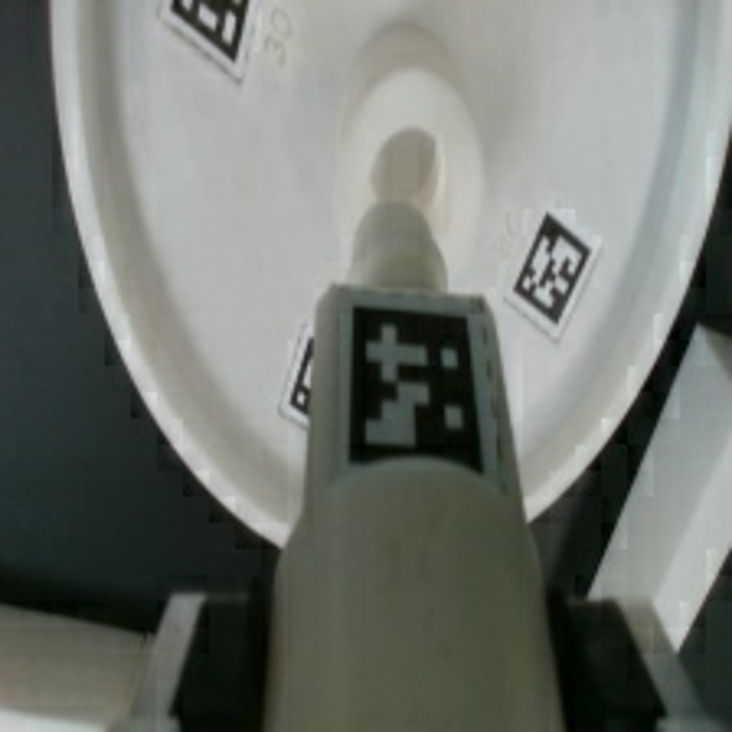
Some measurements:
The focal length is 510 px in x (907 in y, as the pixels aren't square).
(1) Is a disc visible? Answer yes or no.
Solution: Yes
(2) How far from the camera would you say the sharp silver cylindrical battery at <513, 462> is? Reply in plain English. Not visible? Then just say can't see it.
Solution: can't see it
